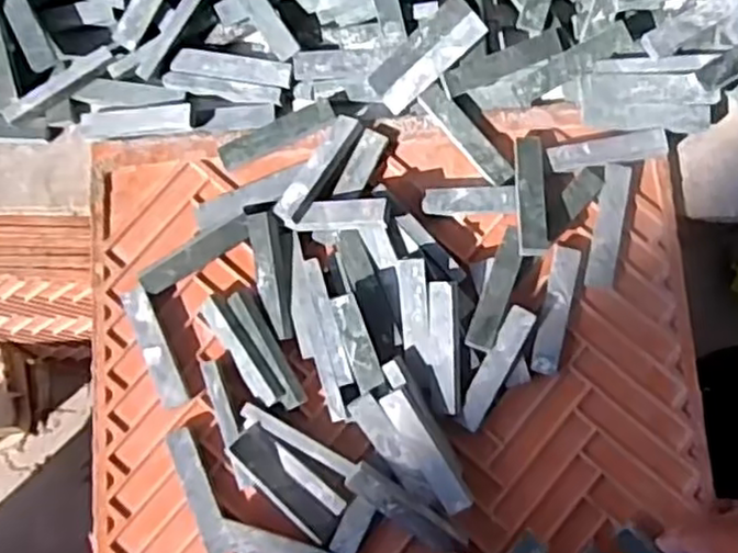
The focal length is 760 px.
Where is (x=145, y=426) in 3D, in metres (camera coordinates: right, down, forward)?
(-0.110, 0.074, 0.383)

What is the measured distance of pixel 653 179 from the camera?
0.379 metres

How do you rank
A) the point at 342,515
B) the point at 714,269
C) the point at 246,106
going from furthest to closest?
1. the point at 714,269
2. the point at 246,106
3. the point at 342,515

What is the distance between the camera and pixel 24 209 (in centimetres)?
41.1

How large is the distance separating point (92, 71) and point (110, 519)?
22.7 cm

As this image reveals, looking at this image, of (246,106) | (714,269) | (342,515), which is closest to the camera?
(342,515)

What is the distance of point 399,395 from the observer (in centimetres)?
35.4

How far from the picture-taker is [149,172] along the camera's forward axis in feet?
1.322

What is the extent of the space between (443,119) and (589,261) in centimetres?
10.4

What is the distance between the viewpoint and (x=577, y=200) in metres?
0.375

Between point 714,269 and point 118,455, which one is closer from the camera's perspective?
point 118,455

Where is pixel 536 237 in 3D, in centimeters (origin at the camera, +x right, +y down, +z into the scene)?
(8.0, -1.9, 36.0)

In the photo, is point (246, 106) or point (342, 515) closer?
point (342, 515)

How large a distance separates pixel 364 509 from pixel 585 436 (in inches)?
4.43

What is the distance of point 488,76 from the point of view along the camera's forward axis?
0.376 metres

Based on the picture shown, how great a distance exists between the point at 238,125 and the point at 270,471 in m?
0.177

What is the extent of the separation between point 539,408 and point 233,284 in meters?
0.167

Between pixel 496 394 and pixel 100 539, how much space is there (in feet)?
0.666

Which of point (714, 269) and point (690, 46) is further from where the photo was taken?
point (714, 269)

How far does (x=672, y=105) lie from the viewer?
372 mm

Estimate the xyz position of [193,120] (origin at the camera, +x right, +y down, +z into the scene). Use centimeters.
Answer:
(-9.1, -8.2, 40.2)

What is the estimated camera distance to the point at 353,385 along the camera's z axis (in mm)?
363

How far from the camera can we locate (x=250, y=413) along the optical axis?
37.1cm
